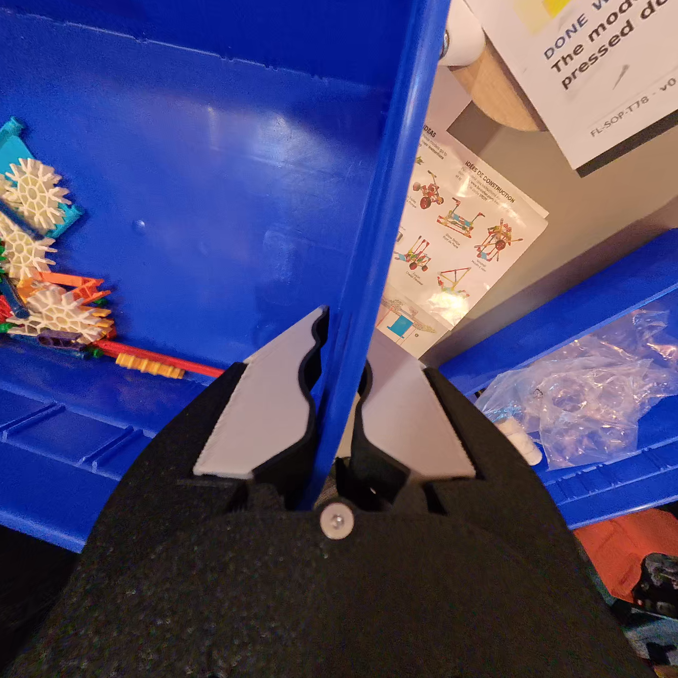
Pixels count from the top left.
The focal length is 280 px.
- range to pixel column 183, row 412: 8 centimetres
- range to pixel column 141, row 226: 17 centimetres
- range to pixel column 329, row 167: 15 centimetres
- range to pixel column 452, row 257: 31 centimetres
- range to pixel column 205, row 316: 18 centimetres
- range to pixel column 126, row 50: 15 centimetres
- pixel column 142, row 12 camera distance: 13 centimetres
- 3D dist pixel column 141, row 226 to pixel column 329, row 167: 12 centimetres
